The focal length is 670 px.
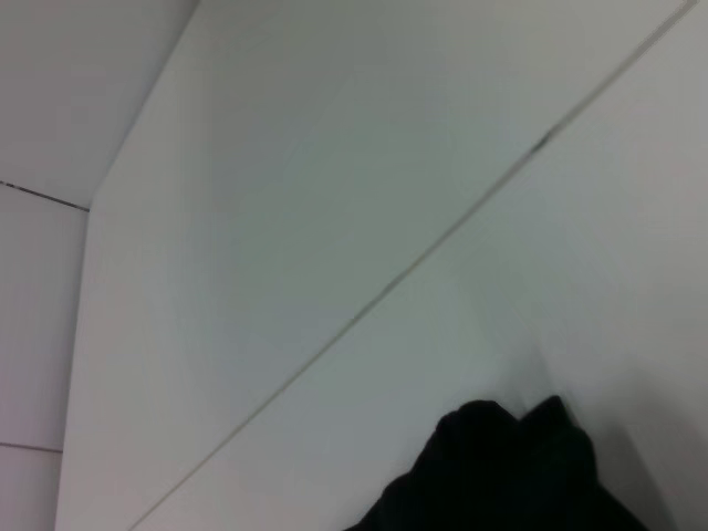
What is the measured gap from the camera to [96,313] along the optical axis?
879mm

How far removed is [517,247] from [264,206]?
0.928 ft

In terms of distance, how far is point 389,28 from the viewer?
44.7 cm

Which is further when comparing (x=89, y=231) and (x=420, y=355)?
(x=89, y=231)

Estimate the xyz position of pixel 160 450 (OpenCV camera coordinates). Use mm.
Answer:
(-170, 157, 575)

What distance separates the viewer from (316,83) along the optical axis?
518 mm

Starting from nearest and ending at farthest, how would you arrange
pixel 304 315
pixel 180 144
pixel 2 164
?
pixel 304 315
pixel 180 144
pixel 2 164

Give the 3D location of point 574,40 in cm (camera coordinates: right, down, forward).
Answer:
(9.6, -10.2, 30.5)

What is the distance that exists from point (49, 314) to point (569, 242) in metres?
0.852

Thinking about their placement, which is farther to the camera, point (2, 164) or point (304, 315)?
point (2, 164)

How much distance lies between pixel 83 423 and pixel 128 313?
14.7 cm

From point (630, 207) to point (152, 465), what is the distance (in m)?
0.473

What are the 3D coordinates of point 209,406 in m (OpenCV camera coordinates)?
(-0.117, 0.108, 0.520)

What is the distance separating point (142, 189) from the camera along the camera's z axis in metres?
0.862

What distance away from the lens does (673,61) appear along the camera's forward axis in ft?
0.850

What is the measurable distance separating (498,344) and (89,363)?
0.685 metres

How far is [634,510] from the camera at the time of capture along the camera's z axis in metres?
0.223

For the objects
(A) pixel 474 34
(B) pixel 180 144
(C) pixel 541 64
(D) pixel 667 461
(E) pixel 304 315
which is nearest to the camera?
(D) pixel 667 461

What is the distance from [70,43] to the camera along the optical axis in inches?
33.99

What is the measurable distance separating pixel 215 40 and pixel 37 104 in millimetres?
313

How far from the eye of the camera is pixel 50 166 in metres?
1.001

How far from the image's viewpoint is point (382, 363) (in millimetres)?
357

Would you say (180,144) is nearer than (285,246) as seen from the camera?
No
